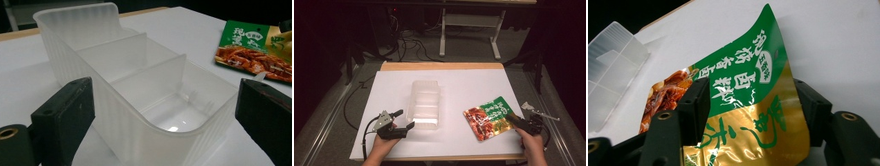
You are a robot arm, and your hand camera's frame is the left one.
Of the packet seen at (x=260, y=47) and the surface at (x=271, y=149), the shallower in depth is the surface at (x=271, y=149).
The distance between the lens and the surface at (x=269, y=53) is 391 mm.
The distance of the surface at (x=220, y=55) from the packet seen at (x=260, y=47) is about 115 mm.
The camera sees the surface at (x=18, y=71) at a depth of 289 mm.
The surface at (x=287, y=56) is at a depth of 384 mm.
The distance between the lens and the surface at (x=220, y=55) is 360 mm.
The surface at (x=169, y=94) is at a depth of 263 mm.
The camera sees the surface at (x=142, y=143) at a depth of 121 mm.
